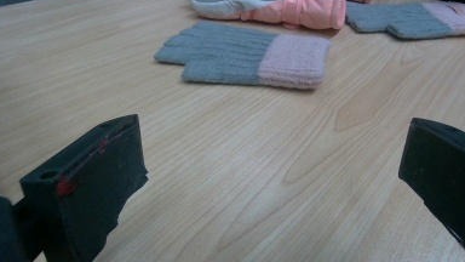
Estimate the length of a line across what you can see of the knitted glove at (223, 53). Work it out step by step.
Physical size ≈ 15.5 cm
Endpoints: (161, 48), (323, 63)
Apparent size = √((323 − 161)² + (63 − 48)²) = 163 px
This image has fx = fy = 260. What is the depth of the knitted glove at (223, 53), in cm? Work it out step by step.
Depth = focal length × physical size / apparent size = 260 × 15.5 / 163 = 24.7 cm
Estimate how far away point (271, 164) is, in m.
0.160
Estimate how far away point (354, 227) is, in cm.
13.0
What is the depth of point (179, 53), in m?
0.250
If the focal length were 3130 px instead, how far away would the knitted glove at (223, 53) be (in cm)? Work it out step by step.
Depth = focal length × physical size / apparent size = 3130 × 15.5 / 163 = 297.6 cm
